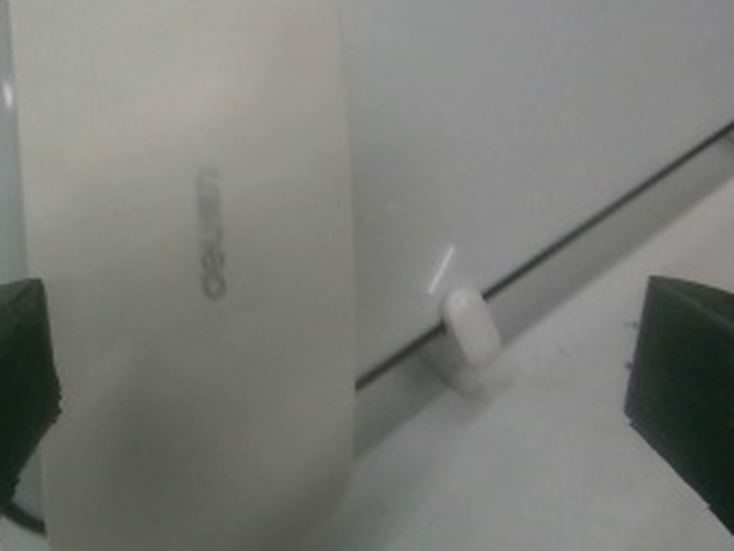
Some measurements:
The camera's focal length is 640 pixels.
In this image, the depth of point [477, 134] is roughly 175mm.
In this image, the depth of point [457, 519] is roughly 172mm.
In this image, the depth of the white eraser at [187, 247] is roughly 108mm.
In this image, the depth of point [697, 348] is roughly 85mm.
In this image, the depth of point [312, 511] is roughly 131mm.
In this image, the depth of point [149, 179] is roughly 104mm.
